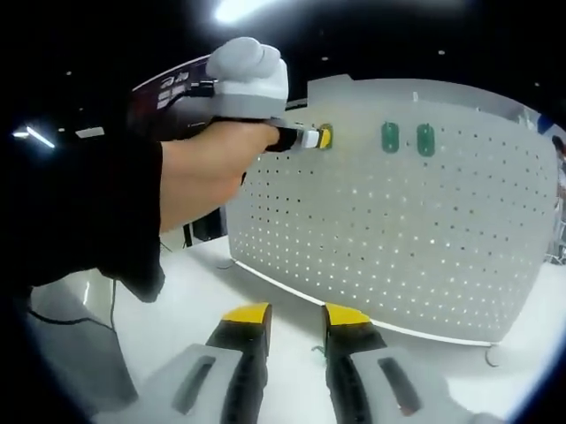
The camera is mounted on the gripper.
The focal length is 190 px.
Given the white pegboard located at (398, 238) and the white counter located at (203, 292), return the one farther from the camera. Answer in JSON. Answer: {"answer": "white counter"}
How much farther from the viewer is the spot at pixel (443, 258) than the spot at pixel (332, 309) (millimetres)? Answer in JSON. Answer: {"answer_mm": 100}
Determine whether the spot at pixel (217, 95) is positioned farther from the camera than the spot at pixel (248, 268). Answer in JSON. Answer: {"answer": false}
Work out how far the spot at pixel (426, 268) is from the camera's viewpoint. (Unit: millimetres) Answer in JSON. Answer: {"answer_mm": 216}
Tell me which of the spot at pixel (355, 343) and the spot at pixel (352, 150) is more distant from the lens. Answer in JSON. Answer: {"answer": "spot at pixel (352, 150)"}
how far away is the spot at pixel (352, 150) from the white counter located at (203, 292)
(Unit: millimetres) Answer in JSON. Answer: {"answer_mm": 414}
How far do you reckon the white pegboard located at (398, 238) is from the spot at pixel (217, 95) (millimetres)? Answer in JSON. Answer: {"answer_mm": 278}
